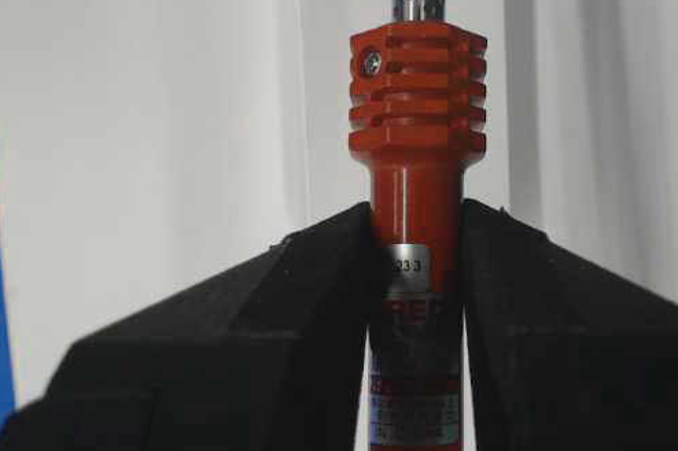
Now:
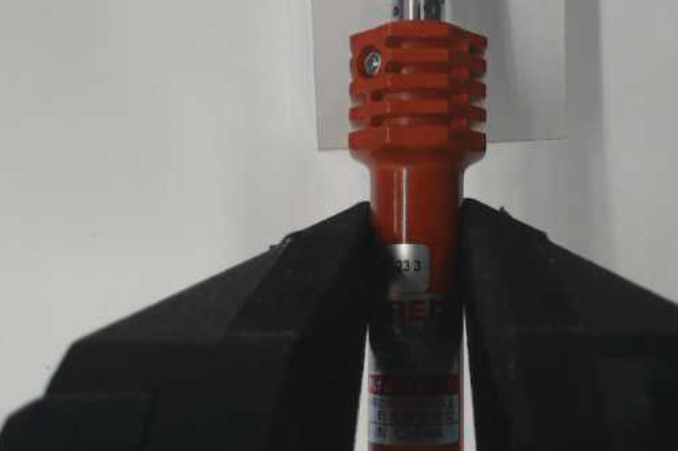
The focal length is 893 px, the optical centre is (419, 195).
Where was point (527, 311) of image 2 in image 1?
on the gripper
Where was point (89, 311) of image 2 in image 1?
hidden
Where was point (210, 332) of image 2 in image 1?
on the gripper
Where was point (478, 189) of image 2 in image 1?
hidden
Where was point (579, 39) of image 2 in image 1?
[521, 174]
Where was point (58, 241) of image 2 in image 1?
hidden
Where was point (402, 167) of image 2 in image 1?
moved
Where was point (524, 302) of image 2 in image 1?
on the gripper
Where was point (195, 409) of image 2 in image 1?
on the gripper
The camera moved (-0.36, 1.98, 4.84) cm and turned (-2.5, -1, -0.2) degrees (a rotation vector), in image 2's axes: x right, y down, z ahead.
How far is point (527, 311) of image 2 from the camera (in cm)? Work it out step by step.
Same point in image 1: it moves with the camera, so can't triangulate
Estimated depth ≈ 9.0 cm
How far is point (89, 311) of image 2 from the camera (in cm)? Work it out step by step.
Same point in image 1: hidden, so can't triangulate
Estimated depth ≈ 20.4 cm
